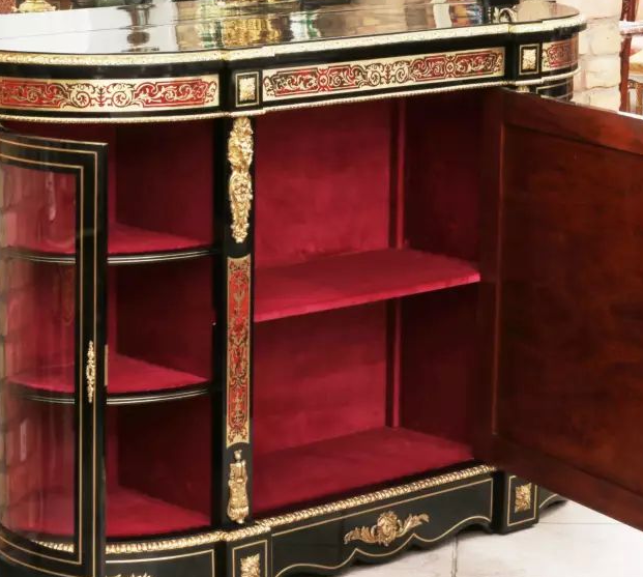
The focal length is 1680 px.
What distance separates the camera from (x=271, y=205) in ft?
13.6

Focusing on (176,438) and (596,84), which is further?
(596,84)

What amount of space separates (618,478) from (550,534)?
59 cm

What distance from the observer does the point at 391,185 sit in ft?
14.3

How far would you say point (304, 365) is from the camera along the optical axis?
14.2 feet

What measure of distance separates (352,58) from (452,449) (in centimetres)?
114

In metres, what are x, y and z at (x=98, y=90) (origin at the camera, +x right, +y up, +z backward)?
(-0.44, 0.39, -3.32)

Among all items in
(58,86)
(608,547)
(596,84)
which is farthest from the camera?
(596,84)

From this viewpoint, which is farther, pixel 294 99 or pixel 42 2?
pixel 42 2

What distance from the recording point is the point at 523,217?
3921 mm

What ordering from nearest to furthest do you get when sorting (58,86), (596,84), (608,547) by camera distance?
(58,86)
(608,547)
(596,84)

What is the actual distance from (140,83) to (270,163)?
0.81 metres

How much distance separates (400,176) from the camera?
14.3 feet

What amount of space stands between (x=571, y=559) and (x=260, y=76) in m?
1.44

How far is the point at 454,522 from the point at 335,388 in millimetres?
496

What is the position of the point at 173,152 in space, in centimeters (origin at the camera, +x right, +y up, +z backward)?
(-32, 30, -367)

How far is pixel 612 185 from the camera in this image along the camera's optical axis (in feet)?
11.8

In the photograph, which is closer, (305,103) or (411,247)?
(305,103)

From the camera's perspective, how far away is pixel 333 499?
3.92 meters

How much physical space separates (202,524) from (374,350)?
35.9 inches

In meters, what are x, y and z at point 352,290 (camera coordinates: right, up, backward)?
(0.07, 0.00, -3.96)

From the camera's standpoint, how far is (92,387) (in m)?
3.37

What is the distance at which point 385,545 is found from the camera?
13.2 ft
